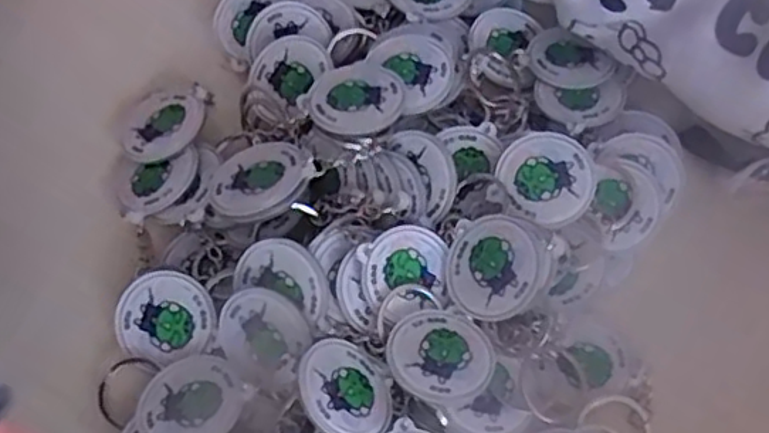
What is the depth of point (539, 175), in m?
0.267
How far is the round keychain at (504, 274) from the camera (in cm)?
25.7
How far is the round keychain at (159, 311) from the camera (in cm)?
26.6
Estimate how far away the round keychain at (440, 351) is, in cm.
24.8
